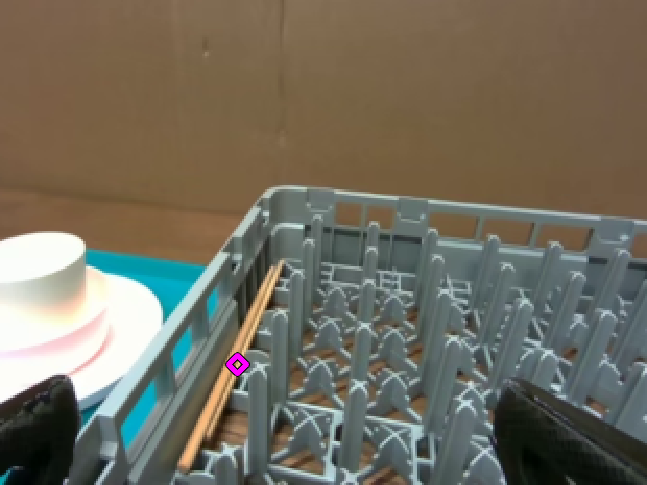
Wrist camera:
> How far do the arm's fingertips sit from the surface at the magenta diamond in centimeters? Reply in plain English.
Something like 23.4 centimetres.
